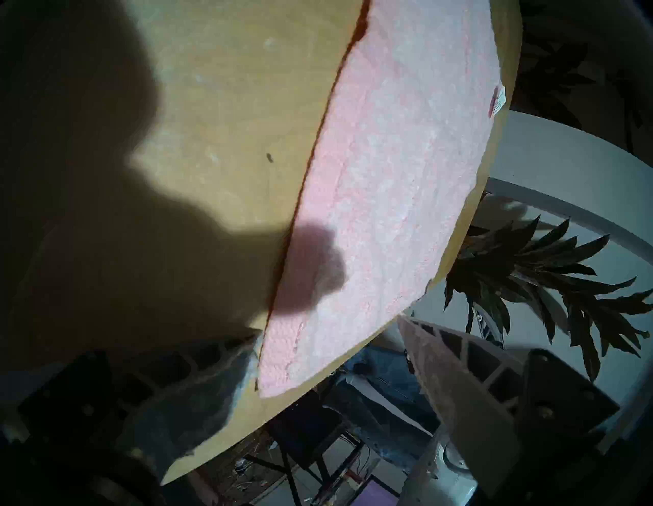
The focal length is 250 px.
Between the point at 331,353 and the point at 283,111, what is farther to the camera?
the point at 331,353

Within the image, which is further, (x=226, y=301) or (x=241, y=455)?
(x=241, y=455)

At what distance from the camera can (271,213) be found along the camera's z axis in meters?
0.092

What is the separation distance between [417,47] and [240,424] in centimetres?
22.6

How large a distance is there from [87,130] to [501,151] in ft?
2.822

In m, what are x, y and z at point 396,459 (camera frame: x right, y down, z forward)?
(0.201, 0.558, 0.583)

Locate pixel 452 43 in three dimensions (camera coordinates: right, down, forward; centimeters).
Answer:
(8.4, -13.3, 13.2)

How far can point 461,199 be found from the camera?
0.323 m

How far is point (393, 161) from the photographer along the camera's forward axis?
136 mm

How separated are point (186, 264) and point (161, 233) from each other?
13 millimetres

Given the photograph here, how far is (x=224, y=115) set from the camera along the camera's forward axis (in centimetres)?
6.5

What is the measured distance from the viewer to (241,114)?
68 mm

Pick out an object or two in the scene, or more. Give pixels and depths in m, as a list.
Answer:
- pink towel (388, 176): 0.139 m
- white tag (498, 100): 0.277 m

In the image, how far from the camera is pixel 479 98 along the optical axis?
0.723 ft

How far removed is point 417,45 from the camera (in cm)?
10.6

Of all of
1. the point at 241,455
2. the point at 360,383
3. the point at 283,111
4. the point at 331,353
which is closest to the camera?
the point at 283,111

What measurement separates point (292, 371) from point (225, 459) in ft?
6.792

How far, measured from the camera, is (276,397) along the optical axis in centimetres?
15.4
